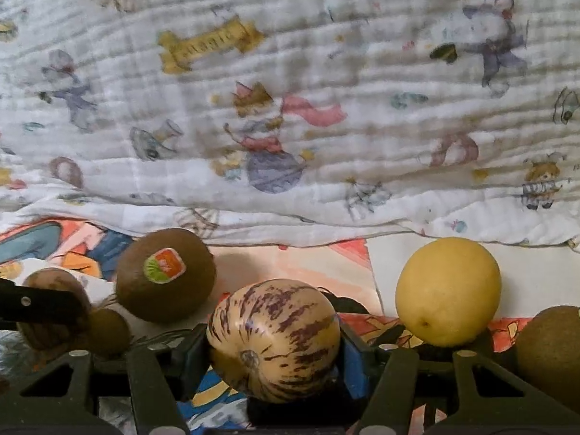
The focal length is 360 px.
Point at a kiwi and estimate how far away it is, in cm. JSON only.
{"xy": [166, 273], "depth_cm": 19.0}
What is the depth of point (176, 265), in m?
0.19
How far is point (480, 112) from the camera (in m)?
0.20
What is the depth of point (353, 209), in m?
0.25
